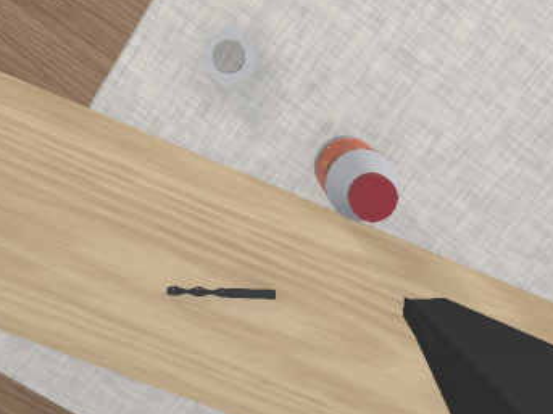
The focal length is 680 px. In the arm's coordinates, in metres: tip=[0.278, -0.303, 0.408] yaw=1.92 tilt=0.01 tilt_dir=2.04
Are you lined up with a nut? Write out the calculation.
Nut: at (210, 62)
Spot straight below the gripper: (222, 109)
Gap right in the image ≈ -0.008 m
Gap up in the image ≈ 0.037 m
Image right, in the arm's axes = (cos(yaw), sin(yaw)) = (cos(1.92), sin(1.92)) = (-0.342, 0.940)
Image up, in the arm's axes = (-sin(yaw), cos(yaw)) = (-0.940, -0.342)
Move = gap right · image right + gap up · image up = -0.008 · (-0.342, 0.940) + 0.037 · (-0.940, -0.342) = (-0.032, -0.020) m
New position = tip + move = (0.278, -0.303) + (-0.032, -0.020) = (0.246, -0.323) m
Distance to move = √((-0.032)² + (-0.020)²) = 0.038 m
Lined up (within 0.02 m)? 0.038 ≥ 0.02, so no
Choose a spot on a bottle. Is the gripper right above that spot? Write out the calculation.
Bottle: at (357, 179)
Spot straight below the gripper: (222, 109)
Gap right in the image ≈ 0.087 m
Gap up in the image ≈ -0.035 m
Image right, in the arm's axes = (cos(yaw), sin(yaw)) = (cos(1.92), sin(1.92)) = (-0.342, 0.940)
Image up, in the arm's axes = (-sin(yaw), cos(yaw)) = (-0.940, -0.342)
Move = gap right · image right + gap up · image up = 0.087 · (-0.342, 0.940) + (-0.035) · (-0.940, -0.342) = (0.003, 0.094) m
New position = tip + move = (0.278, -0.303) + (0.003, 0.094) = (0.281, -0.209) m
Distance to move = √(0.003² + 0.094²) = 0.094 m
Lined up (within 0.02 m)? 0.094 ≥ 0.02, so no
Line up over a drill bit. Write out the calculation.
Drill bit: at (224, 292)
Spot straight below the gripper: (222, 109)
Gap right in the image ≈ -0.001 m
Gap up in the image ≈ -0.152 m
Image right, in the arm's axes = (cos(yaw), sin(yaw)) = (cos(1.92), sin(1.92)) = (-0.342, 0.940)
Image up, in the arm's axes = (-sin(yaw), cos(yaw)) = (-0.940, -0.342)
Move = gap right · image right + gap up · image up = -0.001 · (-0.342, 0.940) + (-0.152) · (-0.940, -0.342) = (0.143, 0.051) m
New position = tip + move = (0.278, -0.303) + (0.143, 0.051) = (0.421, -0.252) m
Distance to move = √(0.143² + 0.051²) = 0.152 m
Lined up before the move (within 0.02 m)? 0.152 ≥ 0.02, so no
